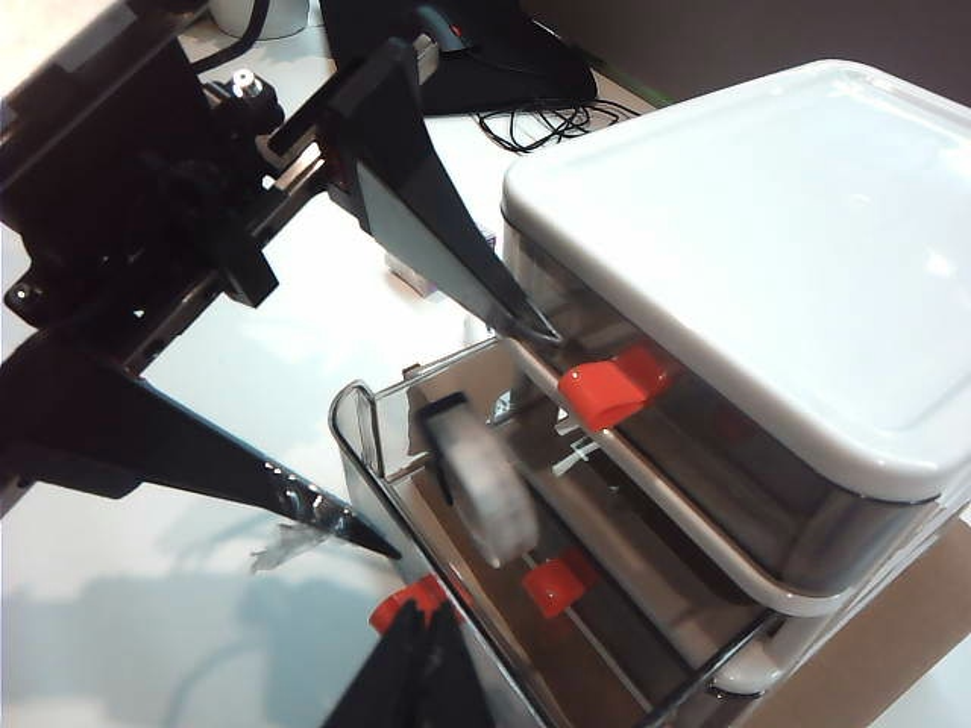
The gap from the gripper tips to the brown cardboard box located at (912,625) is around 24.8cm.
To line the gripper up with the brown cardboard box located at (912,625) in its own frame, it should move 16.7cm right and 14.3cm down.
